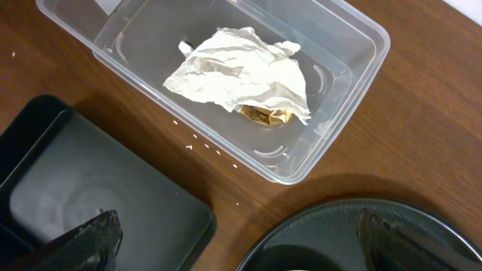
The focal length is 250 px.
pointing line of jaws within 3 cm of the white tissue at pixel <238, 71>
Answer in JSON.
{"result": true}
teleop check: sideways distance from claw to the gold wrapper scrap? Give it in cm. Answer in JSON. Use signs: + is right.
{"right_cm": 3.5}
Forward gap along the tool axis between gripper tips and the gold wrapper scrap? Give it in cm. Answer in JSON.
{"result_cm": 21.1}
